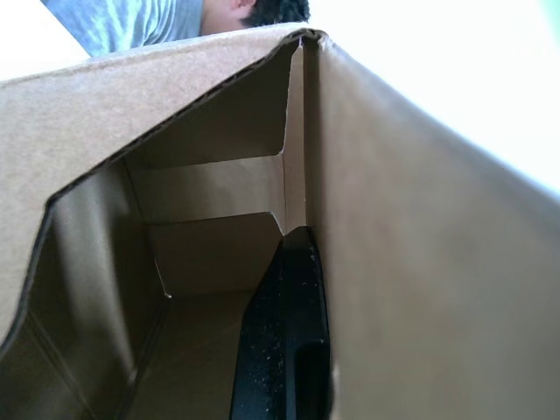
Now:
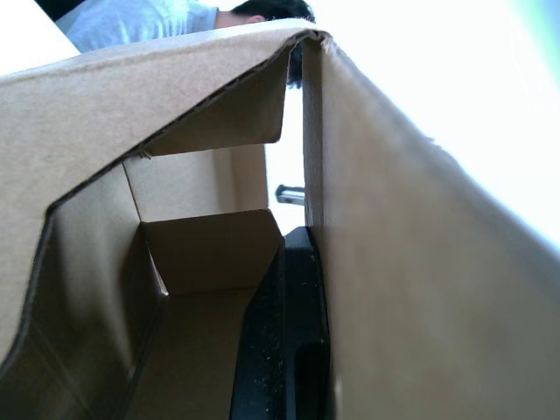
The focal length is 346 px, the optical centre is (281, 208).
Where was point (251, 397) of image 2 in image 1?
on the gripper
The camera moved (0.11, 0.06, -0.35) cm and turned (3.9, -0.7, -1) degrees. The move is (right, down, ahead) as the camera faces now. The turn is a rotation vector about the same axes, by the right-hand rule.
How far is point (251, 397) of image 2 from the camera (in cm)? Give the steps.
Match in image 1: it moves with the camera, so can't triangulate
Estimated depth: about 5.3 cm
